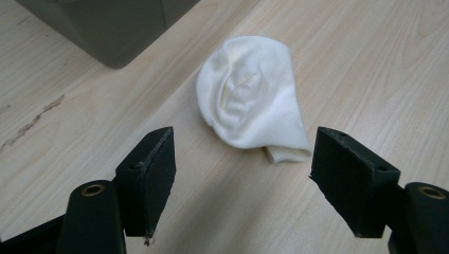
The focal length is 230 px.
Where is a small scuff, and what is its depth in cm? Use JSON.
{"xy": [25, 128], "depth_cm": 16.1}
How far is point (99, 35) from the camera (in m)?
0.14
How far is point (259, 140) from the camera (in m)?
0.15
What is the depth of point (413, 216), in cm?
5.6
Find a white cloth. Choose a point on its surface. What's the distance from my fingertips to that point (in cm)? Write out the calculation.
Where the fingertips would meet: at (244, 142), depth ≈ 11.4 cm
White cloth: at (245, 82), depth ≈ 15.1 cm
Forward = object depth - fingertip depth = 15.1 - 11.4 = 3.7 cm
Right of the fingertips ≈ 0.4 cm
Down from the fingertips ≈ -3.7 cm
Total distance = √(forward² + right² + down²) = √(3.7² + 0.4² + (-3.7)²) = 5.2 cm
